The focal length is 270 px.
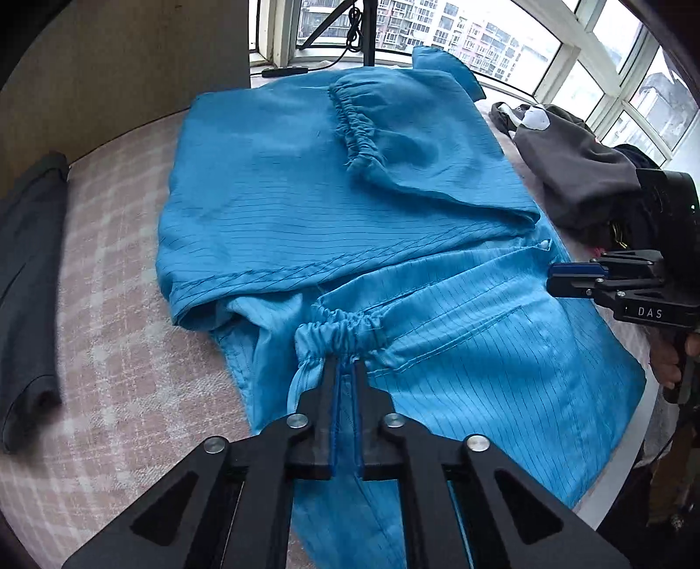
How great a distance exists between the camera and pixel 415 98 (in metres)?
0.192

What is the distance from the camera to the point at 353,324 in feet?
0.401

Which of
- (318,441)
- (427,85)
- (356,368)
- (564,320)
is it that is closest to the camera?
(318,441)

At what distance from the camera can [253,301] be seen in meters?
0.125

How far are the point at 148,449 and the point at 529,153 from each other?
0.454 meters

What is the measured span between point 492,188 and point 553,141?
0.187 m

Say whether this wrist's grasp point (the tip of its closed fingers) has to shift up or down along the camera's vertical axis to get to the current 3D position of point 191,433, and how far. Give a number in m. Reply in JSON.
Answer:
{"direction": "down", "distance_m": 0.039}

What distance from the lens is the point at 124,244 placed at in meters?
0.148

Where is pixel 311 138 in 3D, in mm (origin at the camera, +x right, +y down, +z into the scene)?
(-28, -125, 190)

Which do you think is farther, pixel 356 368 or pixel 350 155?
pixel 350 155

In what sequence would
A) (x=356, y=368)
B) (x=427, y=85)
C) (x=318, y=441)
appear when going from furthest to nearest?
1. (x=427, y=85)
2. (x=356, y=368)
3. (x=318, y=441)

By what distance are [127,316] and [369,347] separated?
0.151 meters

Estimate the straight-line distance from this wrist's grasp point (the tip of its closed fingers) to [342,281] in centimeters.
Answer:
4.5

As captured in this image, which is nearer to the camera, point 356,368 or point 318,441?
point 318,441

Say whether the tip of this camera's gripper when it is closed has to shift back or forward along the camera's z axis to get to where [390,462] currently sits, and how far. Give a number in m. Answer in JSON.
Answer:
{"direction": "back", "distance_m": 0.069}

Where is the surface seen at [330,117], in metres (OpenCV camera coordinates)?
(-0.014, -0.160, 0.207)

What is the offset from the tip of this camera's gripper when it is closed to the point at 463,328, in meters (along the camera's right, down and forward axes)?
(0.062, -0.016, 0.002)

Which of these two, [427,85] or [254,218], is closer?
[254,218]

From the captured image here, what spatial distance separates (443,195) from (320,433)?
172 millimetres

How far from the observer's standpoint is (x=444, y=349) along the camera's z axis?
0.415 feet

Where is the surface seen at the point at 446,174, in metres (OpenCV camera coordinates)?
(0.081, -0.095, 0.192)

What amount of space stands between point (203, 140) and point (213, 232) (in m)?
0.104

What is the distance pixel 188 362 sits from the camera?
128 mm

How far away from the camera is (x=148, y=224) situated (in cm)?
15.9

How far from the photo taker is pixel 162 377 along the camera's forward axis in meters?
0.121

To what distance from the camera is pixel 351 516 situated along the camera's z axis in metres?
0.092

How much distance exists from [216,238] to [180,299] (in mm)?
41
